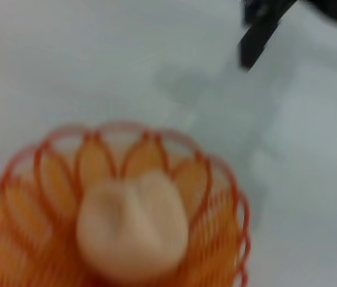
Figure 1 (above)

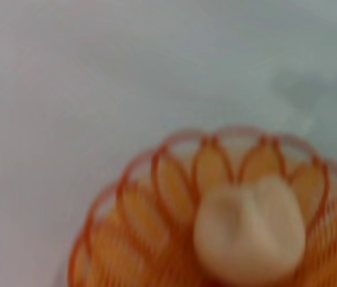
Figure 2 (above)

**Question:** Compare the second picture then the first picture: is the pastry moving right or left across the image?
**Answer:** Left.

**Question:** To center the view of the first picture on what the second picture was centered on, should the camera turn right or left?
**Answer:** Left.

